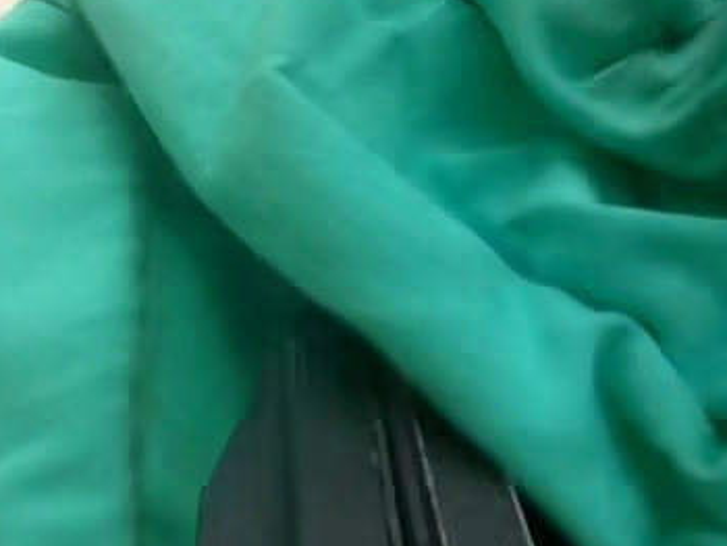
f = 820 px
1. Estimate how far from the lens the spot at [532, 478] is. Measure in centimetres. Roughly is fine. Just the number.
6
2. How far off is the spot at [566, 403] from whoever took this picture? Measure in centimetres. Roughly is fine. Just the number.
7
3. How far apart are the spot at [194, 158] and the spot at [482, 326] in real space, point to point? Measure in centimetres. Roughly is fine. Just the number.
3
4. Who is nearer to the camera, the spot at [482, 326] or the spot at [657, 23]?
spot at [482, 326]
5. Length of the straight line joining the spot at [566, 403] and the spot at [131, 368]? Measure in centimetres. Roughly is fine. Just the number.
4
6. Need depth of the spot at [131, 368] from the camera. Measure in centimetres. Roughly is fine. Just the number.
8
